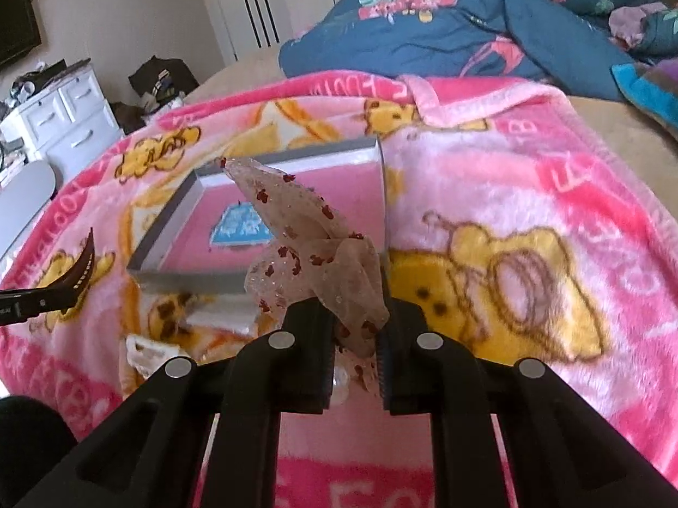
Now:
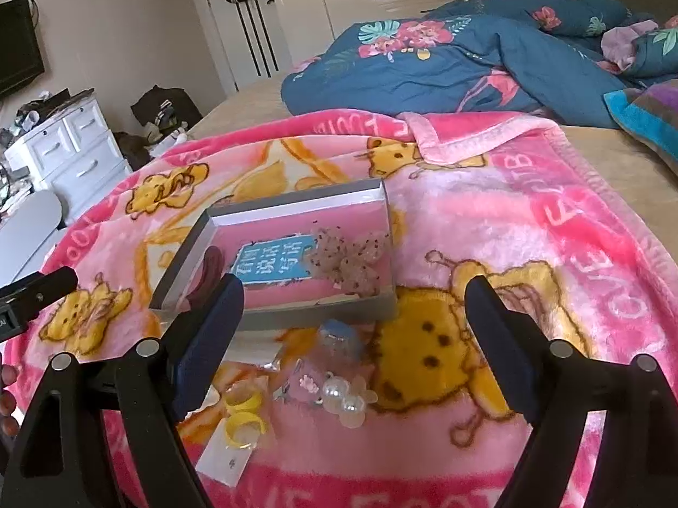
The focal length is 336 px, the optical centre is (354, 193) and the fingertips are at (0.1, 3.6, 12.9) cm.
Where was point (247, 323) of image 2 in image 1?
[228, 285]
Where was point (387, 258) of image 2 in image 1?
[380, 219]
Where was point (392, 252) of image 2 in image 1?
[386, 213]
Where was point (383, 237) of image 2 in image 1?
[377, 197]
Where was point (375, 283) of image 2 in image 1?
[367, 246]
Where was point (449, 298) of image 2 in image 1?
[447, 262]
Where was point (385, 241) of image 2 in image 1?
[379, 201]
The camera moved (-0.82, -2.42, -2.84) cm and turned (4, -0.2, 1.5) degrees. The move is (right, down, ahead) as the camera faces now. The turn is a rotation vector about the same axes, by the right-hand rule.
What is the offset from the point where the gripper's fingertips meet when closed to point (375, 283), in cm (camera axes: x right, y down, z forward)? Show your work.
Match in image 1: (367, 246)
Lens distortion: too large to triangulate
Depth ≈ 34.4 cm
Right of the camera ≈ 2.3 cm
Down from the camera ≈ 9.6 cm
Offset = (right, down, depth) − fingertips = (2.3, 9.6, 34.4) − (0.1, 3.6, 12.9) = (2.2, 6.0, 21.5) cm
Between the fingers? no
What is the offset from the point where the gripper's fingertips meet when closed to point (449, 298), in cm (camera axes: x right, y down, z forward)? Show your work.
Match in image 1: (447, 262)
Lens distortion: too large to triangulate
Depth ≈ 32.5 cm
Right of the camera ≈ 9.9 cm
Down from the camera ≈ 10.9 cm
Offset = (right, down, depth) − fingertips = (9.9, 10.9, 32.5) − (0.1, 3.6, 12.9) = (9.8, 7.3, 19.6) cm
Between the fingers? no
